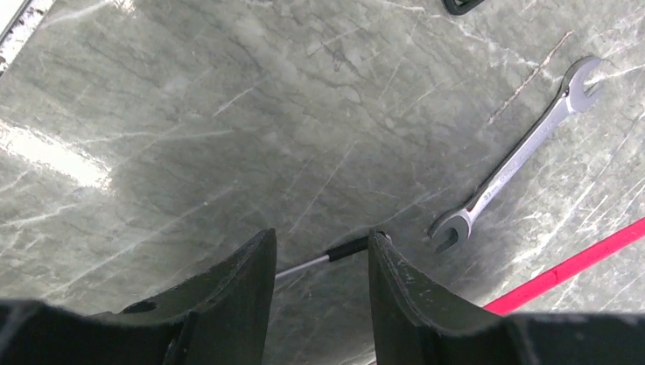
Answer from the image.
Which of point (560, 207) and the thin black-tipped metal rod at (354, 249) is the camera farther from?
Point (560, 207).
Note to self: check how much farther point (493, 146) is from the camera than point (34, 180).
4.5 inches.
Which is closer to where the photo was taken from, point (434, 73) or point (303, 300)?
Point (434, 73).
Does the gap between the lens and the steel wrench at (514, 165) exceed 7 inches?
Yes.
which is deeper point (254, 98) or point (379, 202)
Point (379, 202).
